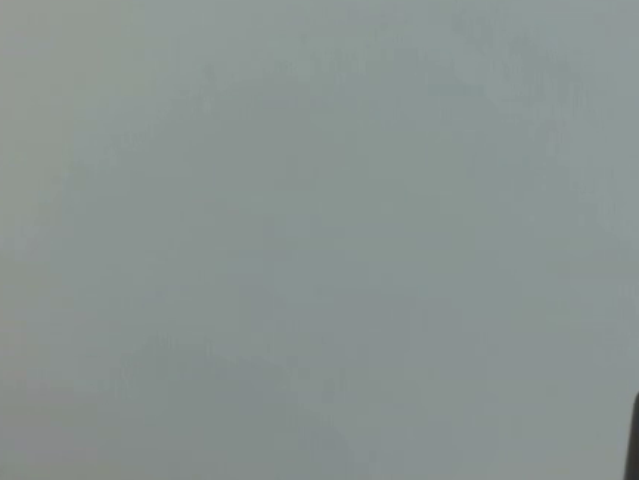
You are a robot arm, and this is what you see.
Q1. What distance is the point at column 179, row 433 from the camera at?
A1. around 62.9cm

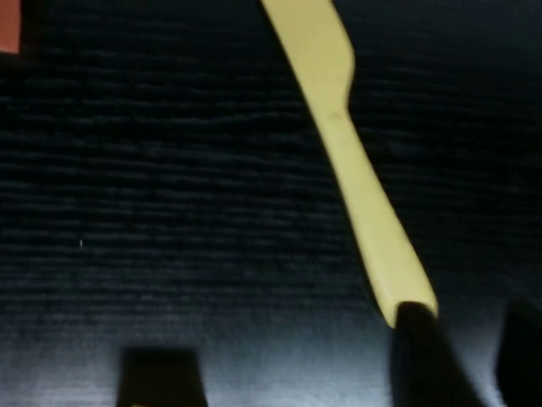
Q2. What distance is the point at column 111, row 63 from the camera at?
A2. around 17.4cm

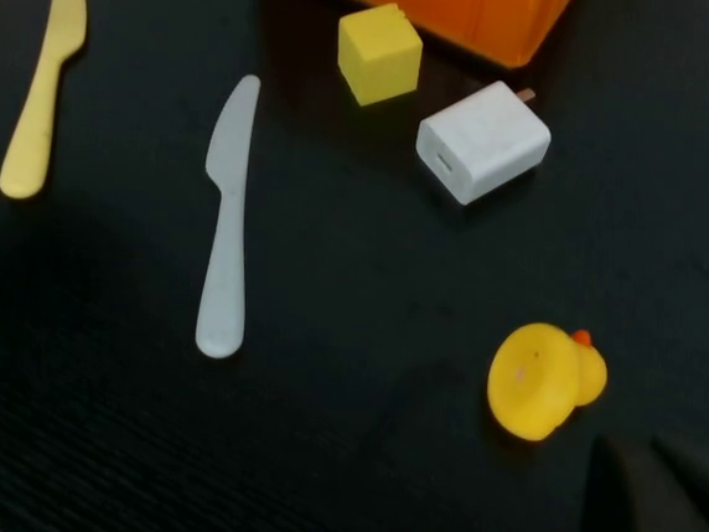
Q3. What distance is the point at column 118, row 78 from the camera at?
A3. around 44.2cm

